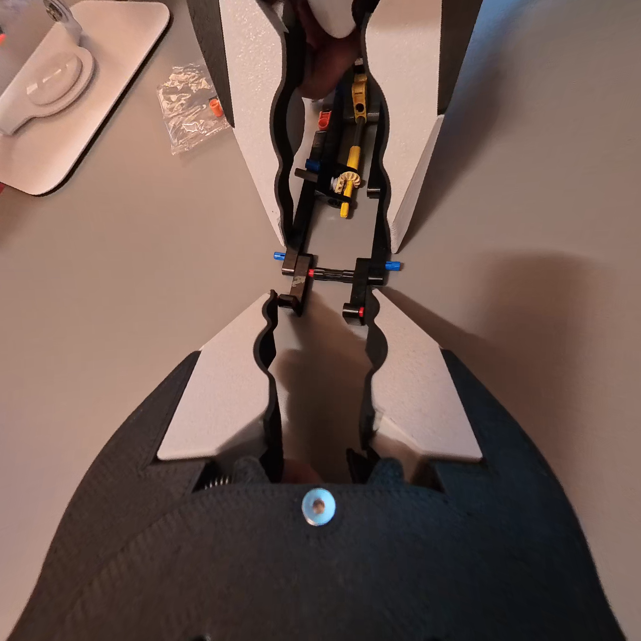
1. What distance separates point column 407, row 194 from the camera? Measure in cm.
12.5 cm
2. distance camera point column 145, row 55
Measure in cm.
25.0 cm
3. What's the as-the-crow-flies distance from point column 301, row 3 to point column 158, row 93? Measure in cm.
17.6 cm
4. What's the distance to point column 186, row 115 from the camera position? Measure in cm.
21.8 cm
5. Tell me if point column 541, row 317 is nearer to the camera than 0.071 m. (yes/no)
no
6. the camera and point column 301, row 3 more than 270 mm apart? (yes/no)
no
